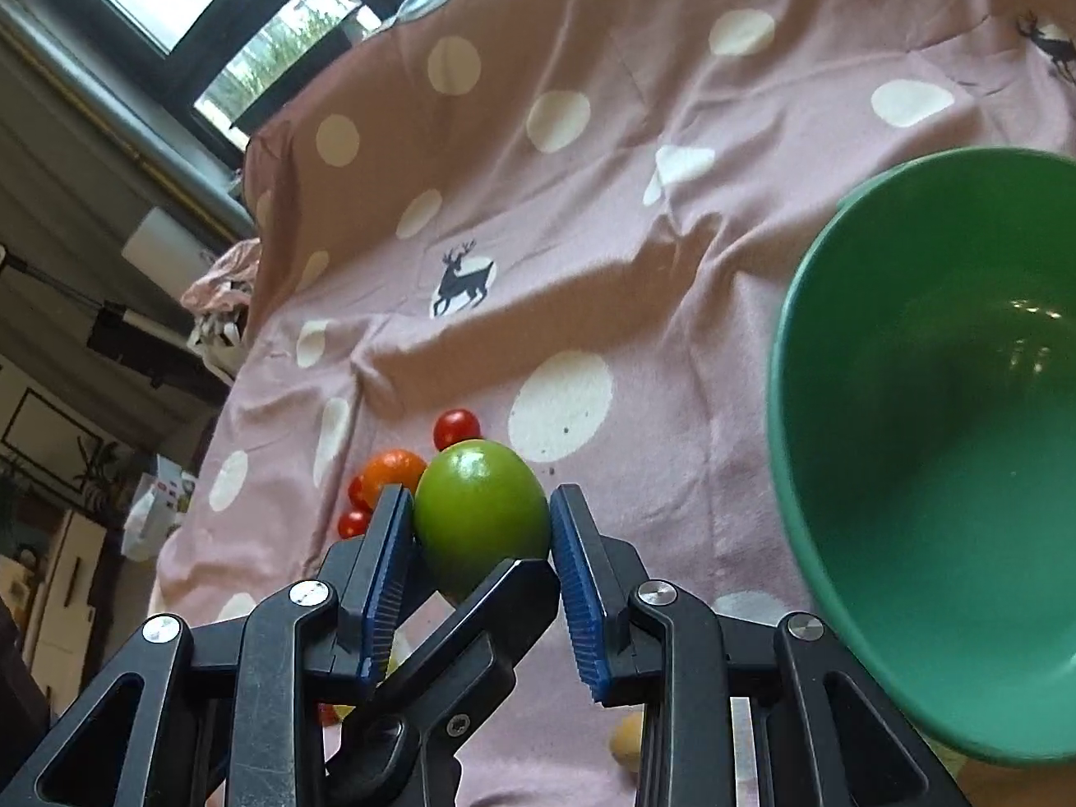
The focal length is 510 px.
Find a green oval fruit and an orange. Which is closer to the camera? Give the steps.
Green oval fruit: at (481, 507), depth ≈ 10.1 cm
Orange: at (394, 466), depth ≈ 28.2 cm
Comparison: 10.1 < 28.2
Closer: green oval fruit
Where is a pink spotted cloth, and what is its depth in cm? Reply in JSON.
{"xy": [599, 159], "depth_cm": 38.3}
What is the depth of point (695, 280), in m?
0.229
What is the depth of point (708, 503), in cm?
18.5
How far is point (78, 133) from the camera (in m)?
0.864
